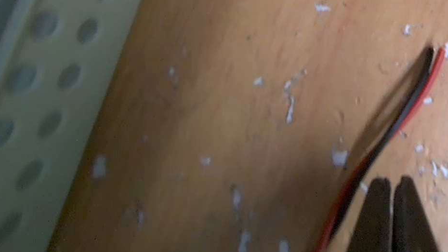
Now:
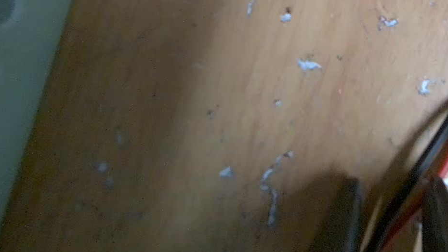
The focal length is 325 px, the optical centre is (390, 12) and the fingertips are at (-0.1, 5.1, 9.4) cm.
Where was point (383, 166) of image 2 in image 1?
[373, 84]
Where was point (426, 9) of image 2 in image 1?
out of view
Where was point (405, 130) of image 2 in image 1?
[391, 59]
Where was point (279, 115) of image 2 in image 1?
[298, 43]
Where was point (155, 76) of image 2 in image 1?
[212, 9]
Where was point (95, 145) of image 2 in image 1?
[167, 55]
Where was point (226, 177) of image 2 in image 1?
[258, 85]
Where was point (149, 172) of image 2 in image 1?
[203, 76]
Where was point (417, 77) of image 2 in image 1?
[402, 22]
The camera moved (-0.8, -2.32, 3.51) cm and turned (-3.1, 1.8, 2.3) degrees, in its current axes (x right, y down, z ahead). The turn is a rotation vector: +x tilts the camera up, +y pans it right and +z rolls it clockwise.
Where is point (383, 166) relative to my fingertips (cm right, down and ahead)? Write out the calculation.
In image 1: (373, 84)
Lens distortion: small
Without the rotation = (373, 84) rotated by (3.1, -1.8, -2.3) degrees = (366, 67)
Parallax in y = 67 − 166 = -99 px
Pixels from centre = 67 − 12 = 55 px
Depth = (focal length × move down − pixels from centre × move ahead) ÷ parallax = (325 × (-2.32) − 55 × 3.51) ÷ (-99) = (-754 − 193.05) ÷ (-99) = -947.05 ÷ (-99) = 9.6 cm
Right of the camera ≈ -0.2 cm
Down from the camera ≈ 4.2 cm
From the fingertips = (right, down, depth) − fingertips = (-0.2, 4.2, 9.6) − (-0.1, 5.1, 9.4) = (-0.1, -0.9, 0.2) cm
Between the fingers? maybe
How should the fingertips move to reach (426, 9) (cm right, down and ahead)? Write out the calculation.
In image 1: out of view, so can't triangulate
Depth by eye ≈ 10.7 cm
Right of the camera = (x − centre x) × depth ÷ focal length = (426 − 390) × 10.7 ÷ 325 = 1.2 cm
Down from the camera = (y − centre y) × depth ÷ focal length = (9 − 12) × 10.7 ÷ 325 = -0.1 cm
From the fingertips = (right, down, depth) − fingertips = (1.2, -0.1, 10.7) − (-0.1, 5.1, 9.4) = (1.3, -5.2, 1.3) cm
Between the fingers? no
